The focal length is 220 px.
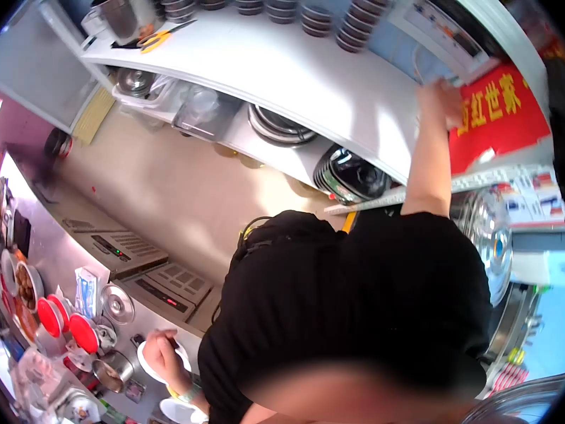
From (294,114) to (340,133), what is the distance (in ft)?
0.41

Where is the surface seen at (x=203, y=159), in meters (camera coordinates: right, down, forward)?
(-0.578, -0.391, 1.495)

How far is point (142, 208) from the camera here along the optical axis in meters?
1.33

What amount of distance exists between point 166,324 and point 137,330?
0.12 metres

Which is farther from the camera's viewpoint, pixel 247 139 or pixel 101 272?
pixel 247 139

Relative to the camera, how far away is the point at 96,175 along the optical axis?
123.9 centimetres

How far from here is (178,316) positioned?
64.9 cm

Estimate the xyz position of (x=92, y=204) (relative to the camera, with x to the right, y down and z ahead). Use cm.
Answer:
(-146.4, -6.1, 120.1)

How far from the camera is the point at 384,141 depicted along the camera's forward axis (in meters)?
0.52

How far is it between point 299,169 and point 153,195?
3.577ft

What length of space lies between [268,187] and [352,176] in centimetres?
78.1

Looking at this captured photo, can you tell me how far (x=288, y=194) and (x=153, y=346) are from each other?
122.0 cm

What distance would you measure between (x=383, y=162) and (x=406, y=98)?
0.26 metres

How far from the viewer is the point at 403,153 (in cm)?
53.2

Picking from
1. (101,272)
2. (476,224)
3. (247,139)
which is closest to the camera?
(476,224)

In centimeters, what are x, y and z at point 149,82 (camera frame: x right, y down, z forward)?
(-67.5, -66.7, 80.9)

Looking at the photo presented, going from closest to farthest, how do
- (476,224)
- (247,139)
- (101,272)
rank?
(476,224) → (101,272) → (247,139)

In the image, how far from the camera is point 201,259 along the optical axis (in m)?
1.30

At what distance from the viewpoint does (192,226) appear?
4.697ft

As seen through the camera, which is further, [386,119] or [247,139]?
[247,139]

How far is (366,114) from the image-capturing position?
0.52m

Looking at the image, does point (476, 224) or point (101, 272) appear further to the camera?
point (101, 272)

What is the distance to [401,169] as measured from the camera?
1.711 ft
